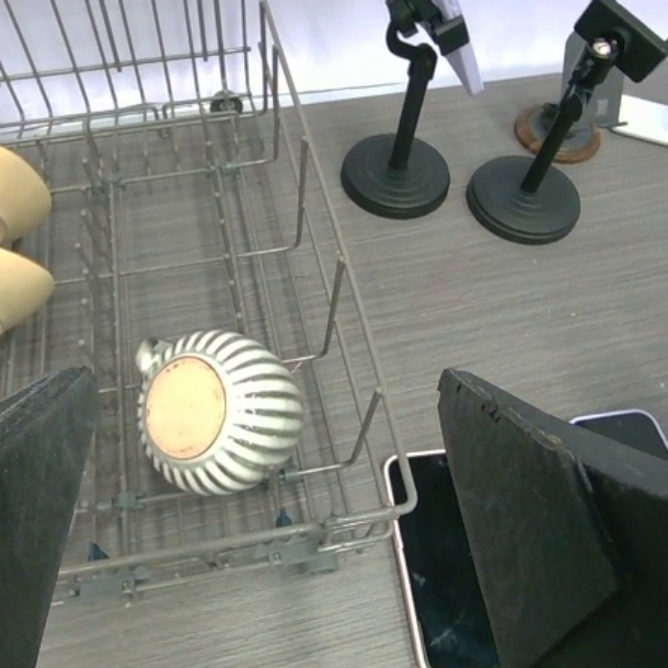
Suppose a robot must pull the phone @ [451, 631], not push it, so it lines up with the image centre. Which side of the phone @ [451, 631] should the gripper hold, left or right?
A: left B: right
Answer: A
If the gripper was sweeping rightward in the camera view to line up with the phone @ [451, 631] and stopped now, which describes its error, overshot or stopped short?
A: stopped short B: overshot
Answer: A
